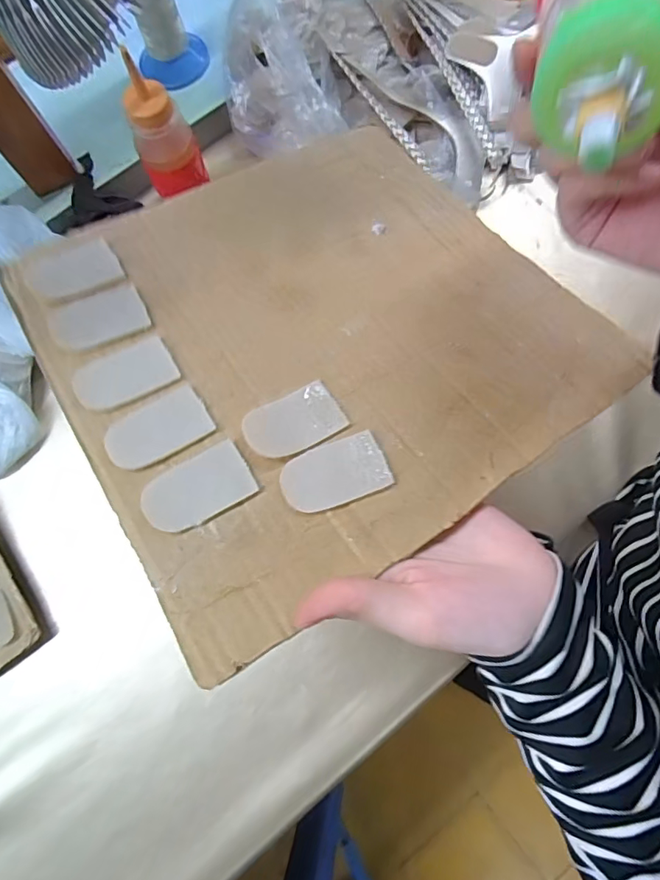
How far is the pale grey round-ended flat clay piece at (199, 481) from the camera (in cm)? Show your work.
Edges: (145, 517), (246, 462)
Actual size: about 5.6 cm
Size in the image = sqrt((246 - 145)^2 + (517 - 462)^2) = 115 px
Focal length: about 490 px
Distance from the camera = focal length * actual size / size in the image = 490 * 5.6 / 115 = 23.9 cm
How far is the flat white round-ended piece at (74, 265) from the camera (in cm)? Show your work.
Edges: (27, 285), (116, 256)
Actual size: about 5.6 cm
Size in the image = sqrt((116 - 27)^2 + (285 - 256)^2) = 94 px
Distance from the camera = focal length * actual size / size in the image = 490 * 5.6 / 94 = 29.2 cm
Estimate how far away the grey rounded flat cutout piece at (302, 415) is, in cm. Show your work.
Edges: (248, 446), (338, 404)
Actual size: about 5.1 cm
Size in the image = sqrt((338 - 248)^2 + (446 - 404)^2) = 99 px
Distance from the camera = focal length * actual size / size in the image = 490 * 5.1 / 99 = 25.2 cm
